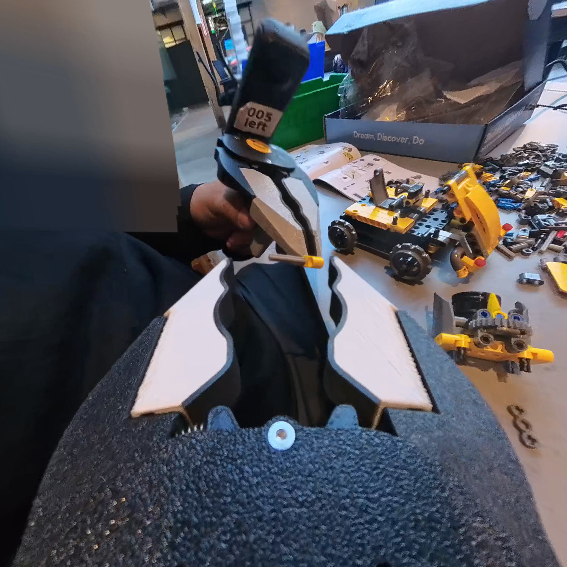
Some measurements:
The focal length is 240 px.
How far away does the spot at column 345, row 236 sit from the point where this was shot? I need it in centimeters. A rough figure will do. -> 27 centimeters.
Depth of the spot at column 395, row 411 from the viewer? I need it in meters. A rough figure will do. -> 0.06 meters.
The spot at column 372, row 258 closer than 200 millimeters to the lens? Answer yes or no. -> No.
